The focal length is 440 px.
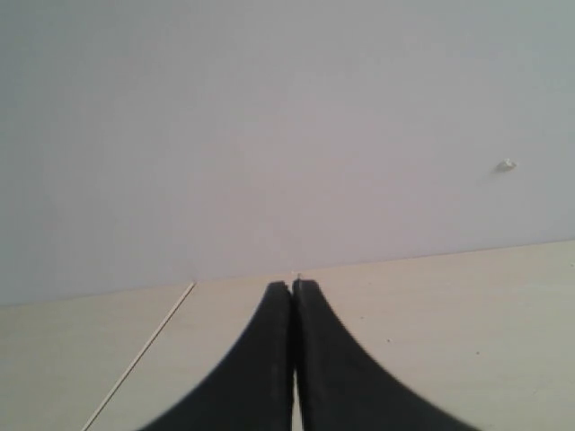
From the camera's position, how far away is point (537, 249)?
0.644 meters

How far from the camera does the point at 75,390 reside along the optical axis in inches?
21.79

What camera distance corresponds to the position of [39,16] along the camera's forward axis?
2.047 feet

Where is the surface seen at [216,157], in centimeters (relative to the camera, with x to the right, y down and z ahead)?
(-10.5, -5.8, 67.0)

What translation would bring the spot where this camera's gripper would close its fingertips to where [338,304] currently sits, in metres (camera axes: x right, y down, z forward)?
(0.071, 0.120, 0.496)

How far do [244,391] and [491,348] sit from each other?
47.1cm

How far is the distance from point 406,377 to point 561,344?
0.159 meters

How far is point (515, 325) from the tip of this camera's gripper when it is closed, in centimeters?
46.2

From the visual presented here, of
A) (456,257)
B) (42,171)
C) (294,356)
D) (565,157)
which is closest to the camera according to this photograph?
(294,356)

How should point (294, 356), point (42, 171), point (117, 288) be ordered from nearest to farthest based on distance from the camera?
1. point (294, 356)
2. point (42, 171)
3. point (117, 288)

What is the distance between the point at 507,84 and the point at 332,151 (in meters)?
0.239

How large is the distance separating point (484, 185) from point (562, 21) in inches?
8.75

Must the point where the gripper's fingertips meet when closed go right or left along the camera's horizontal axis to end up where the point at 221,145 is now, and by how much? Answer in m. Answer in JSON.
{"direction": "left", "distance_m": 0.098}

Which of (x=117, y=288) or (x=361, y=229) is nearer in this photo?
(x=361, y=229)

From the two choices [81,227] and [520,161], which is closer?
[520,161]

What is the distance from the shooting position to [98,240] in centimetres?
76.3

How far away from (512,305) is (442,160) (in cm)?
20.9

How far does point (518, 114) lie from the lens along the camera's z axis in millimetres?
584

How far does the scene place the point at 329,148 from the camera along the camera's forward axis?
2.096 feet

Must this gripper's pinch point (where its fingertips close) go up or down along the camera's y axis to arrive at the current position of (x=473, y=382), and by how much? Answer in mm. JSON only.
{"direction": "down", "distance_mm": 147}

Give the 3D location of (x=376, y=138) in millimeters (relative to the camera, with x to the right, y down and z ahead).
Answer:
(128, -80, 624)

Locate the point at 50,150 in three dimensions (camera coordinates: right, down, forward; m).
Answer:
(-0.373, -0.072, 0.707)

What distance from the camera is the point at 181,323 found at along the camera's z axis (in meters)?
0.654

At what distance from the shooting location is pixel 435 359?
468 millimetres

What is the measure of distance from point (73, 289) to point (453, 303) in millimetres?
653

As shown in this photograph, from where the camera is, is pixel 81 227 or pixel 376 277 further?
pixel 81 227

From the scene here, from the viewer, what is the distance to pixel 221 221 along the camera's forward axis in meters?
0.714
